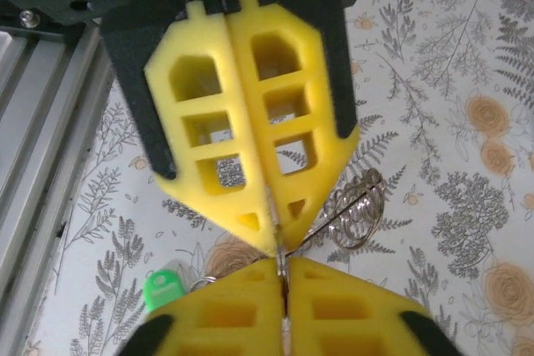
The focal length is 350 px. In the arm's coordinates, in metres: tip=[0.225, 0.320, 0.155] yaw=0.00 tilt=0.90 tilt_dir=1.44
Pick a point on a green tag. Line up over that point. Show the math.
Green tag: at (164, 287)
Going straight down, the gripper lands at: (248, 295)
Offset right in the image ≈ -0.052 m
Offset up in the image ≈ 0.005 m
Image right, in the arm's axes = (cos(yaw), sin(yaw)) = (cos(0.00), sin(0.00)) = (1.000, 0.000)
Image up, in the arm's axes = (-sin(yaw), cos(yaw)) = (0.000, 1.000)
Move = offset right · image right + offset up · image up = -0.052 · (1.000, 0.000) + 0.005 · (0.000, 1.000) = (-0.052, 0.005) m
Target = tip + move = (0.225, 0.320) + (-0.052, 0.005) = (0.173, 0.325) m
Distance to move = √((-0.052)² + 0.005²) = 0.052 m
Already lined up (within 0.02 m)? 0.052 ≥ 0.02, so no
